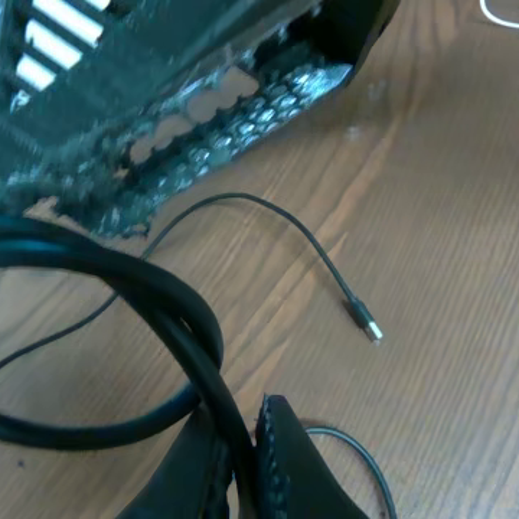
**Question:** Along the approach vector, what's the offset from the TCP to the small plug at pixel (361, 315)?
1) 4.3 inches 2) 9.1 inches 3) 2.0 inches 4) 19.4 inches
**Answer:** 2) 9.1 inches

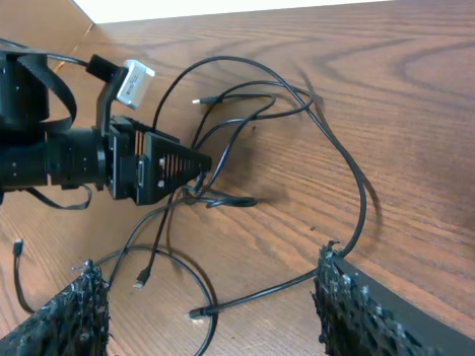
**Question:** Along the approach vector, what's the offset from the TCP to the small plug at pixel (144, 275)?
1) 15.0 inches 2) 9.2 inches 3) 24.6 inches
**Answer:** 2) 9.2 inches

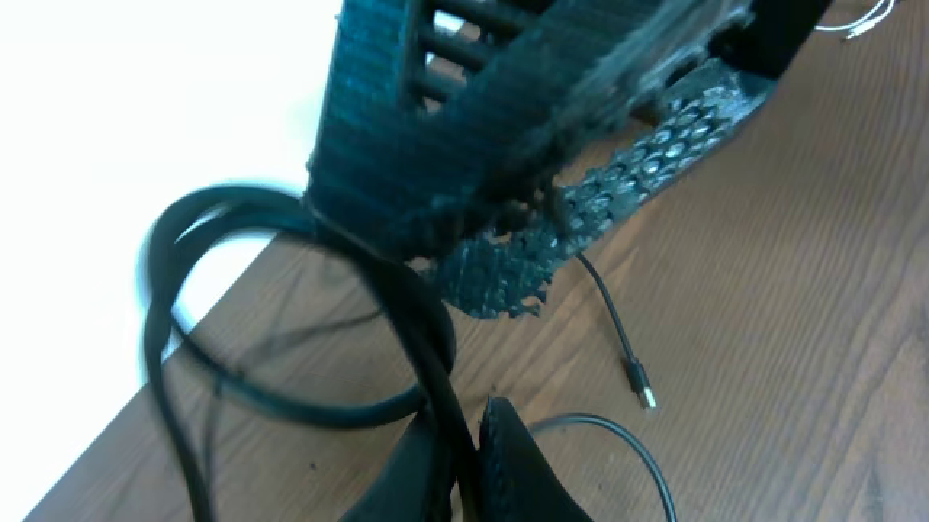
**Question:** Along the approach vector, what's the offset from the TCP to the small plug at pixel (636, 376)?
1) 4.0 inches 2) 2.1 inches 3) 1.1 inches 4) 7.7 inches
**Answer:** 4) 7.7 inches

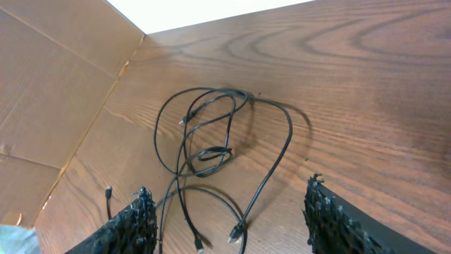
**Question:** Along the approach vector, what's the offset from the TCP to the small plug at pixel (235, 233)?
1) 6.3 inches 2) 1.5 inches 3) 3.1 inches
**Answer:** 1) 6.3 inches

